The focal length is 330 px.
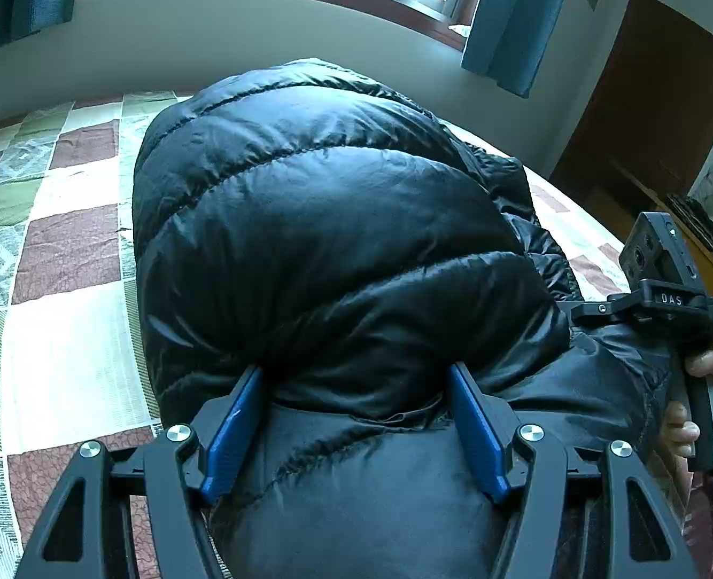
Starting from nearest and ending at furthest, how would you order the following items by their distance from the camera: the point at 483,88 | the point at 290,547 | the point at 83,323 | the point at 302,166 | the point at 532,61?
the point at 290,547, the point at 302,166, the point at 83,323, the point at 532,61, the point at 483,88

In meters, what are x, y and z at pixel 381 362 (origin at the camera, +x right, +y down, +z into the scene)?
(0.008, 0.023, 0.101)

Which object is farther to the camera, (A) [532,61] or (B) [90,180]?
(A) [532,61]

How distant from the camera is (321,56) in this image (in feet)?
2.072

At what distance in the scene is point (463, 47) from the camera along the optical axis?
2.726 ft

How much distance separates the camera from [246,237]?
0.099m

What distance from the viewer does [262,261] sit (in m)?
0.099

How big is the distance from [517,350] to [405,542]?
0.286 ft

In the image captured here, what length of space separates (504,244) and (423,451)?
8.7cm

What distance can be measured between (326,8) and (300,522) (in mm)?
845

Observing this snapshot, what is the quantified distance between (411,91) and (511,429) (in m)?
1.009

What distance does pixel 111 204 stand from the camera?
0.700ft

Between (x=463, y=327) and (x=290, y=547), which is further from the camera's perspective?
(x=463, y=327)

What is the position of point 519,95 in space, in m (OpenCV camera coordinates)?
(0.543, -0.645, 0.863)

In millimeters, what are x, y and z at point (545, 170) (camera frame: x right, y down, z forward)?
(1237, -779, 1811)

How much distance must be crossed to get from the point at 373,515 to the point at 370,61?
912 mm

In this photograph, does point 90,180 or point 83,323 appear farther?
point 90,180

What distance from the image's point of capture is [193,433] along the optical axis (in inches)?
2.72

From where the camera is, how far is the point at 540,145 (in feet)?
5.161

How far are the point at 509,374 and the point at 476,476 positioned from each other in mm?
53

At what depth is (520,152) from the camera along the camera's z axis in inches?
58.53

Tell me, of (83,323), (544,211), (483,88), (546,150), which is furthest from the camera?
(546,150)

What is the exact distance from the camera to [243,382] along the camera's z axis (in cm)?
9.4
